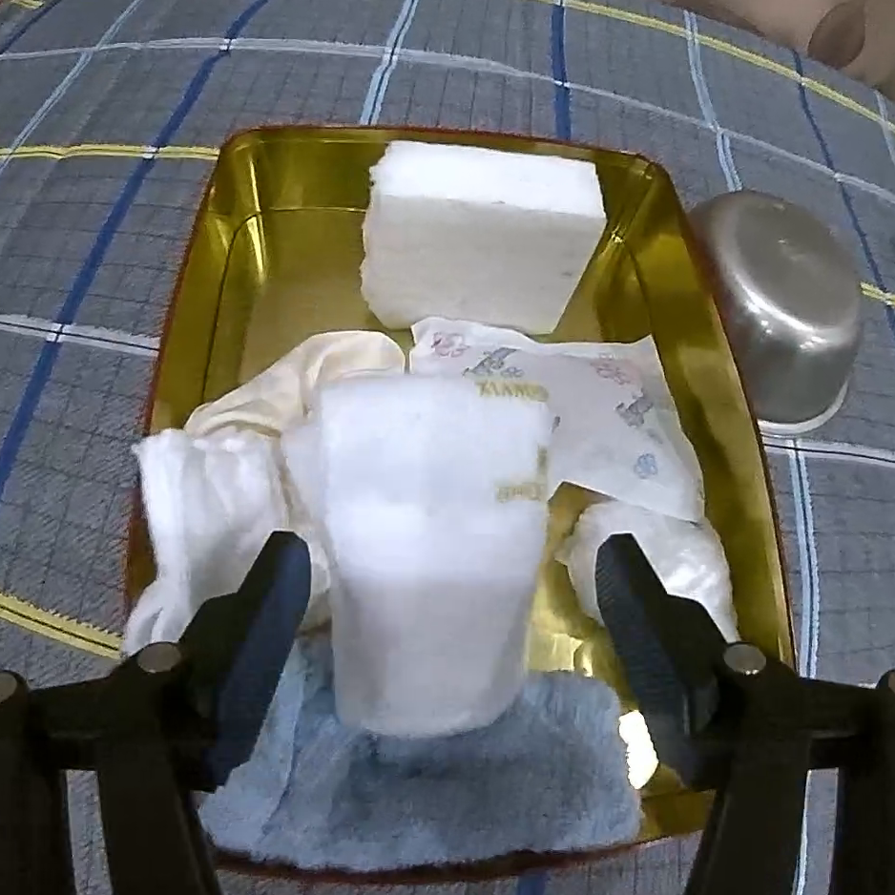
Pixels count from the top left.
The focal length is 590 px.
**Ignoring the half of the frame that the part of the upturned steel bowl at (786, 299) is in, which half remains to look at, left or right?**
left

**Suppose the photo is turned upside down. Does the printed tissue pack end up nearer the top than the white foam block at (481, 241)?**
yes

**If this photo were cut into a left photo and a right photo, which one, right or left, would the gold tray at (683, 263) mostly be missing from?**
left

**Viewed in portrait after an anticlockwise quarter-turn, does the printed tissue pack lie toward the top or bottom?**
top

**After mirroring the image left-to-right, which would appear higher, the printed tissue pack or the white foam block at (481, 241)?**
the white foam block

